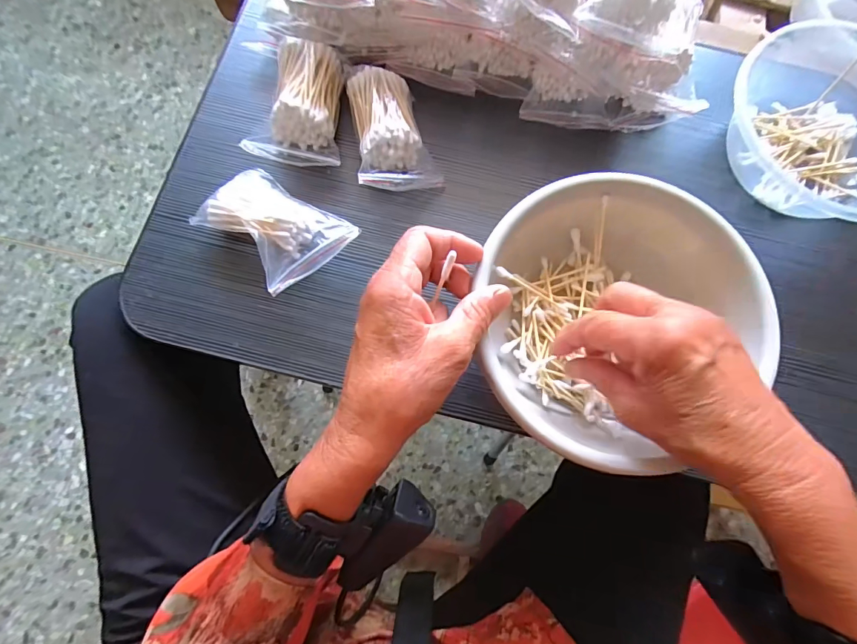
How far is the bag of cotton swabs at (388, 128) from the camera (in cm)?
34.2
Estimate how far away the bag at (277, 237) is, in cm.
32.1
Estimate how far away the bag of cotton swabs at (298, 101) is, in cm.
34.1
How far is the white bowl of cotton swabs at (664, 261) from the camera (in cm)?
29.3
